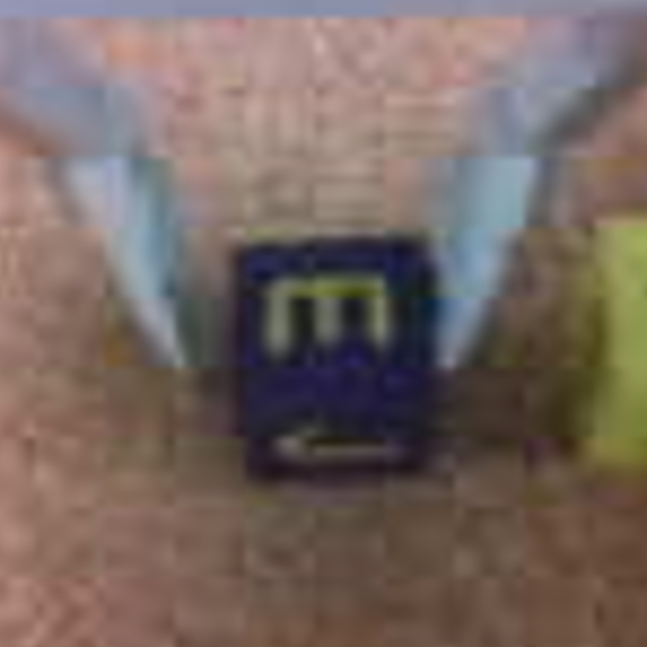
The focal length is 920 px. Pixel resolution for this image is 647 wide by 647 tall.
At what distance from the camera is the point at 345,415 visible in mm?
152

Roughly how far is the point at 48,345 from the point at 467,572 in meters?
0.097

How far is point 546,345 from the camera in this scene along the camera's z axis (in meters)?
0.189

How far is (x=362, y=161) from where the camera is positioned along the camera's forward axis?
216 mm

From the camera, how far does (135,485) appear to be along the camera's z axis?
178 millimetres

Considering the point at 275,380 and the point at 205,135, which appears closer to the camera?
the point at 275,380

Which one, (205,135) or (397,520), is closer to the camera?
(397,520)

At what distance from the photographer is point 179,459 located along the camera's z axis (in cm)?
18.1

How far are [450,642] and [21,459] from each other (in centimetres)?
8.9

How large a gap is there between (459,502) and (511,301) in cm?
4.6

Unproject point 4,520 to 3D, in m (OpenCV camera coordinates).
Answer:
(-0.060, 0.037, 0.176)

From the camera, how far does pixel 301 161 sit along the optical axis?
8.53 inches

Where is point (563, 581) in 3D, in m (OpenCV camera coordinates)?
(0.043, 0.046, 0.165)

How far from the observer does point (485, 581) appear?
166 mm

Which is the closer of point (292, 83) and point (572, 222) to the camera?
point (572, 222)

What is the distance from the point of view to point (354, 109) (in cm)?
22.4

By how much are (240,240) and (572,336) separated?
7.5 centimetres

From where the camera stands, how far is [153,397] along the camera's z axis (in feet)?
0.615

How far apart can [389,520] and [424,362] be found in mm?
36

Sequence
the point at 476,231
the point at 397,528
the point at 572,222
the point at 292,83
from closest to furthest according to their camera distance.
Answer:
1. the point at 476,231
2. the point at 397,528
3. the point at 572,222
4. the point at 292,83

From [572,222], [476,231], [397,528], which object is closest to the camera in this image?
[476,231]

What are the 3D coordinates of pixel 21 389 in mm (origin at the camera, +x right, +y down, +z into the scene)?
(-61, 13, 190)
